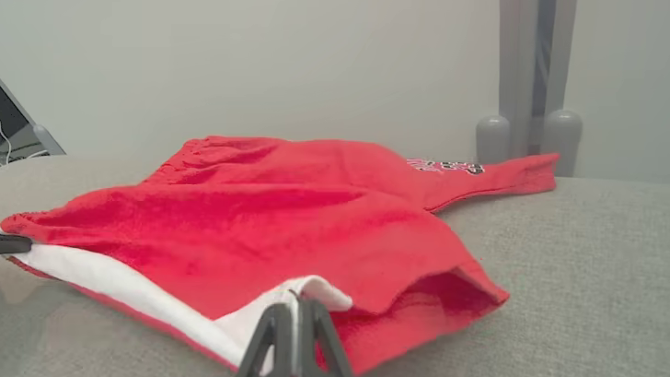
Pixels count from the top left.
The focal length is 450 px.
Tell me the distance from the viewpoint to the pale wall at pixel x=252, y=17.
approximately 0.585 m
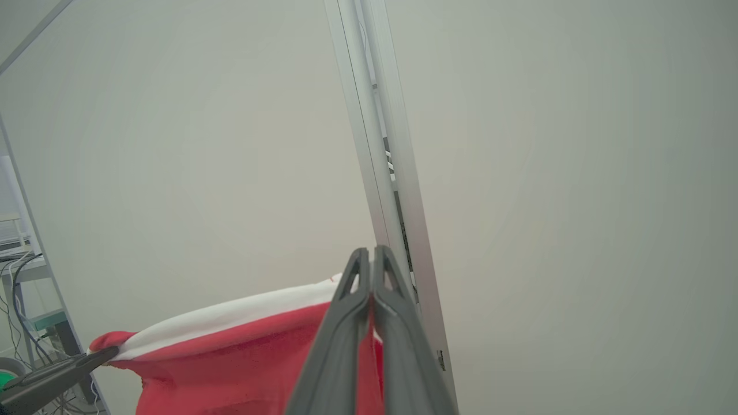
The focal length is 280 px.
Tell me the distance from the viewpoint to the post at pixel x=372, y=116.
approximately 0.363 m
